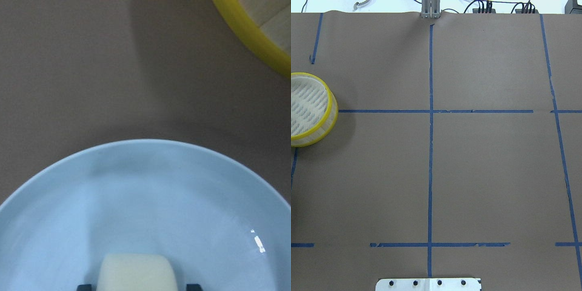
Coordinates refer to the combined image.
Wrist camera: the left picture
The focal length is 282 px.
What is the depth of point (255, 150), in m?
0.160
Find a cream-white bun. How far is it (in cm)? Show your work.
Position in the image: (137, 273)
Edge pixels: (99, 272), (173, 272)
Apparent span = 173 - 99 = 74 px
Actual span ≈ 3.6 cm
Depth = focal length * actual span / apparent span = 282 * 3.6 / 74 = 13.7 cm
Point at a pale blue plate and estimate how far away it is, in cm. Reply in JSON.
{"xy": [137, 182], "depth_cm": 15.0}
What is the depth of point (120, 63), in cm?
15.6
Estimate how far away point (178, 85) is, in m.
0.157
